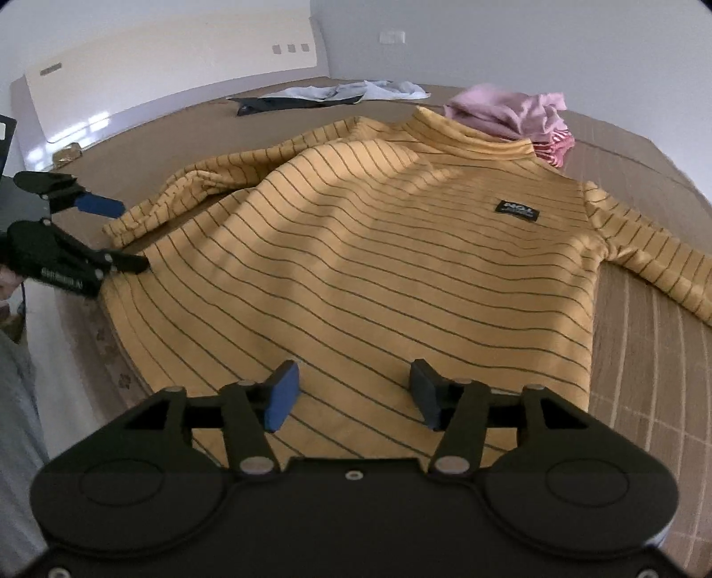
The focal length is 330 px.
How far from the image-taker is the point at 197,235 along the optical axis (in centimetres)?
26.1

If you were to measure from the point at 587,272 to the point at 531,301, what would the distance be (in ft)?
0.204

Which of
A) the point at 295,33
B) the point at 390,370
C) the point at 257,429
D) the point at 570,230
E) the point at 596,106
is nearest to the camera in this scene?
the point at 257,429

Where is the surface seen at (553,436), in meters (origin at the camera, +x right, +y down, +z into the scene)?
(0.043, 0.031, 0.057)

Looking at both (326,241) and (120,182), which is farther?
(120,182)

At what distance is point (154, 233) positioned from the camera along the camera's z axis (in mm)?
305

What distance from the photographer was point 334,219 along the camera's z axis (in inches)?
10.56

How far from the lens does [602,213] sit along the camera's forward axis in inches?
9.59

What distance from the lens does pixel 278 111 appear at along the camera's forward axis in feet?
2.717

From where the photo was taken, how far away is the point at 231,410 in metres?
0.075

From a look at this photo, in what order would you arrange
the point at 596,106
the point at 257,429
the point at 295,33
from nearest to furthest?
the point at 257,429 → the point at 596,106 → the point at 295,33

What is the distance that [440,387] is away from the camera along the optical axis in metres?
0.098

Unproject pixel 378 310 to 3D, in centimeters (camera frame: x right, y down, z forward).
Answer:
(1.5, 1.1, 19.2)

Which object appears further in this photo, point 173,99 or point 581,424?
point 173,99

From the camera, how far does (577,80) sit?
1.042 meters

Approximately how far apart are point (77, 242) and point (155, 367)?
122 mm

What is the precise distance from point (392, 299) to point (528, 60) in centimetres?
167.9

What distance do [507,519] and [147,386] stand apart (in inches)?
7.79

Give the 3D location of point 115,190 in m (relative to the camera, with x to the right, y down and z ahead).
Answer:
(-0.411, -0.176, 0.449)

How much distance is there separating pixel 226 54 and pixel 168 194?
1.601 m

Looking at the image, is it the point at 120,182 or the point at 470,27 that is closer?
the point at 120,182

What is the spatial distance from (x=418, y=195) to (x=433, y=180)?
4.2 centimetres

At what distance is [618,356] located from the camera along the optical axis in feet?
0.494
